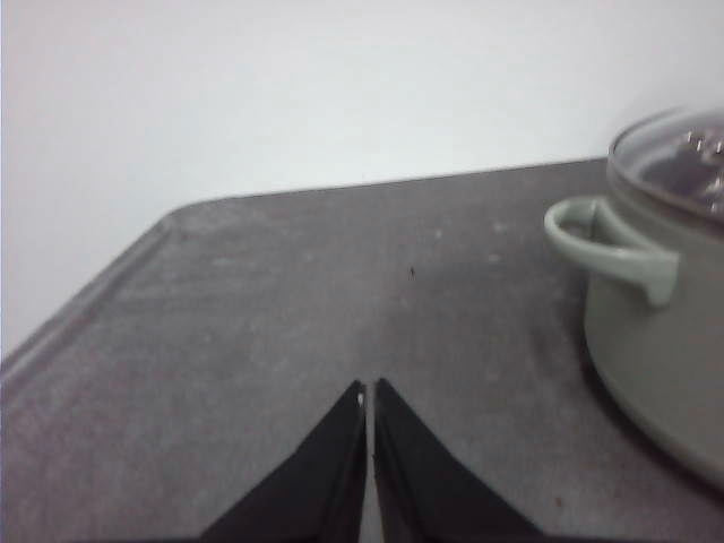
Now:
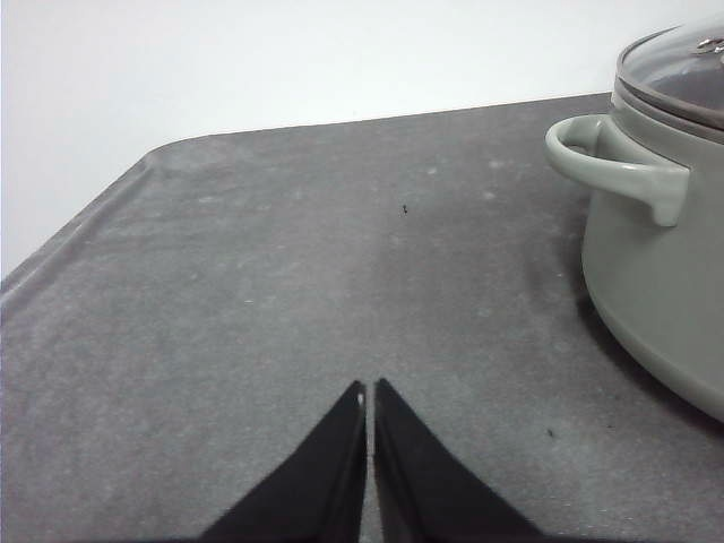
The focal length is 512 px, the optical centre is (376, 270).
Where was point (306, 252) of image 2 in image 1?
[317, 315]
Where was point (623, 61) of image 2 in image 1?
[616, 147]
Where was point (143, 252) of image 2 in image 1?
[159, 314]
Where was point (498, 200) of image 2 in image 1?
[502, 263]
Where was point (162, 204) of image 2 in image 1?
[178, 265]
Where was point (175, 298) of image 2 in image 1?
[191, 360]
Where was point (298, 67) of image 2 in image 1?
[310, 135]
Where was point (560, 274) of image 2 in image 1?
[564, 339]
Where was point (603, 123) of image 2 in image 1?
[597, 206]
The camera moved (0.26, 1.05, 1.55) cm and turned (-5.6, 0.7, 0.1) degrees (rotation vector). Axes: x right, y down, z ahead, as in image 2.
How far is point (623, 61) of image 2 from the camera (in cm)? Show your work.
Same point in image 1: (616, 147)
Lens distortion: small
With the camera's turn undone = (616, 147) rotated by (5.6, -0.7, -0.1) degrees = (615, 93)
Shift in y = 93 - 61 = 32 px
Pixels from centre = 93 - 270 = -177 px
Depth = (focal length * move down - pixels from centre * move ahead) / shift = (512 * 1.05 - (-177) * 1.55) / 32 = (537.6 - (-274.35)) / 32 = 811.95 / 32 = 25.4 cm
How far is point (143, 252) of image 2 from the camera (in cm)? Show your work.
Same point in image 1: (159, 314)
Lens distortion: small
With the camera's turn undone = (159, 314) rotated by (5.6, -0.7, -0.1) degrees = (152, 264)
Shift in y = 264 - 252 = 12 px
Pixels from centre = 264 - 270 = -6 px
Depth = (focal length * move down - pixels from centre * move ahead) / shift = (512 * 1.05 - (-6) * 1.55) / 12 = (537.6 - (-9.3)) / 12 = 546.9 / 12 = 45.6 cm
